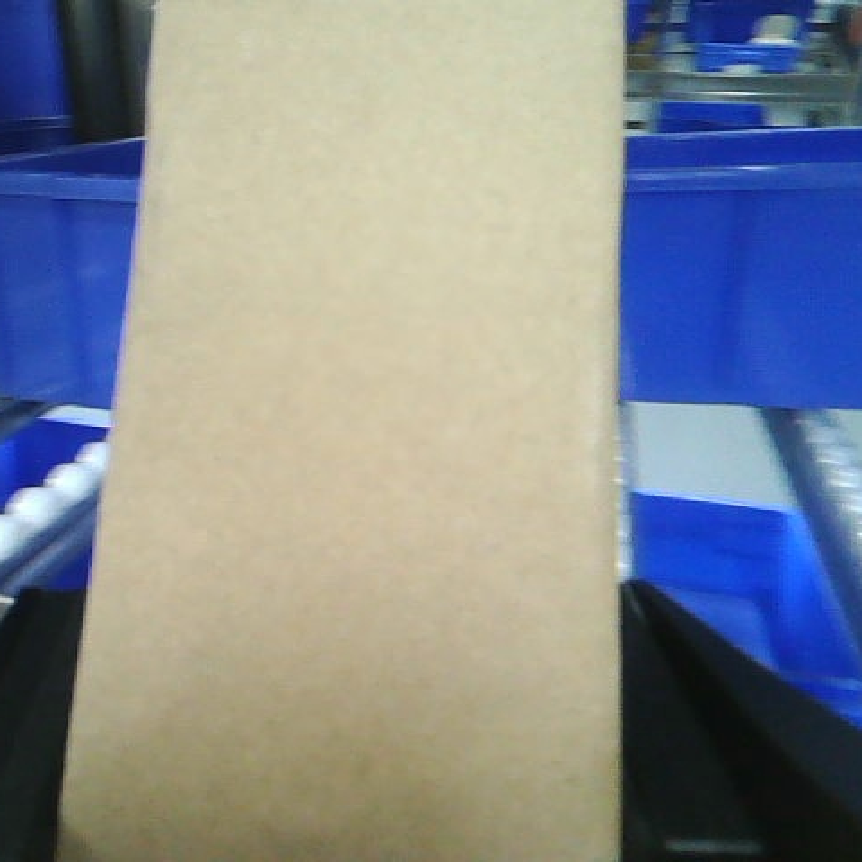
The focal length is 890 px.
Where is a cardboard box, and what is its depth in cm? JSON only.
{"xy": [358, 449], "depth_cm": 8.2}
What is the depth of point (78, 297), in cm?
61.8
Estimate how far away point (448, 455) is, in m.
0.081
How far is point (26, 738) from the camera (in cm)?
8.1
